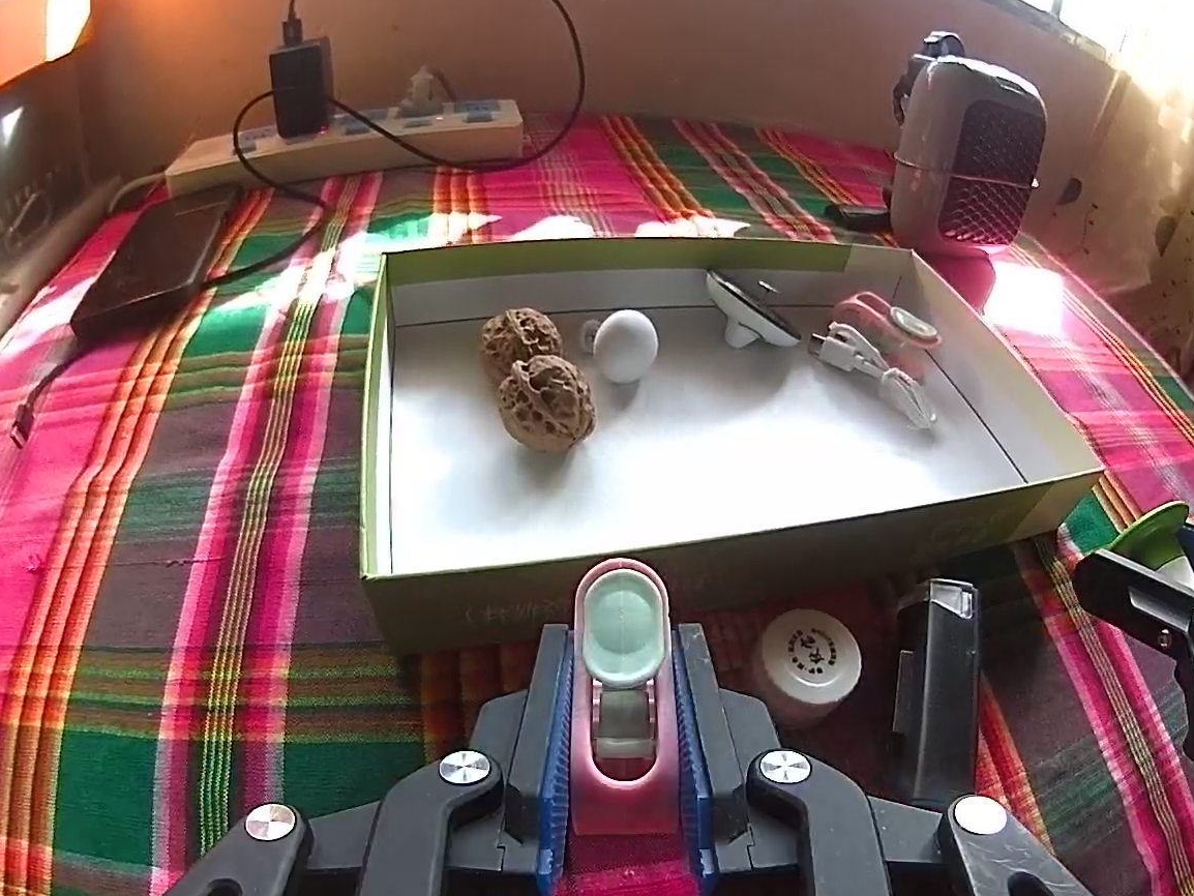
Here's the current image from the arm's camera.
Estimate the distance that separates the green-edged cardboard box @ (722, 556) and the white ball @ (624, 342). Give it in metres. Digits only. 0.097
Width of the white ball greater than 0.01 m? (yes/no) Yes
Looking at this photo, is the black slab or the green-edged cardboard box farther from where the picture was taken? black slab
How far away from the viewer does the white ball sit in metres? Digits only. 0.218
